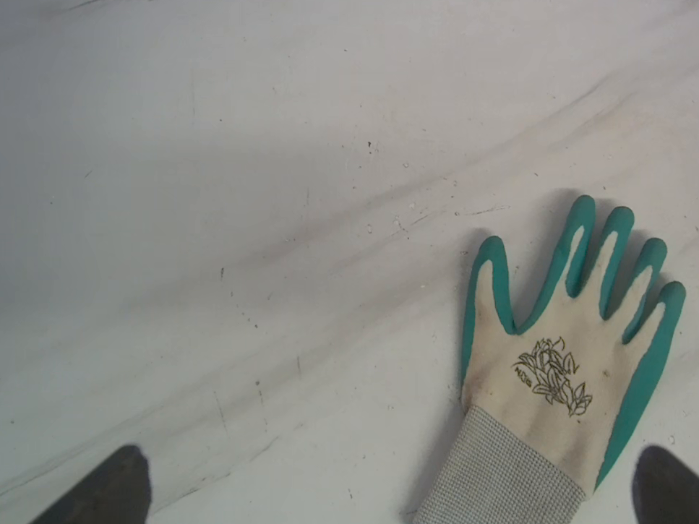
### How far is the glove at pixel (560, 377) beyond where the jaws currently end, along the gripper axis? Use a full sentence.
The glove at pixel (560, 377) lies ahead of the gripper tips, along the gripper axis, by 14.8 centimeters.

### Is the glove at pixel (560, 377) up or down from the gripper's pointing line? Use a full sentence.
In gripper coordinates, the vertical direction toward the glove at pixel (560, 377) is down.

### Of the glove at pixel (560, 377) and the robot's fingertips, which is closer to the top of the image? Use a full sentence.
The glove at pixel (560, 377) is nearer the top of the image than the robot's fingertips.

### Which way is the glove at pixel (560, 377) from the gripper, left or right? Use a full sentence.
To reach the glove at pixel (560, 377), the hand has to go right.

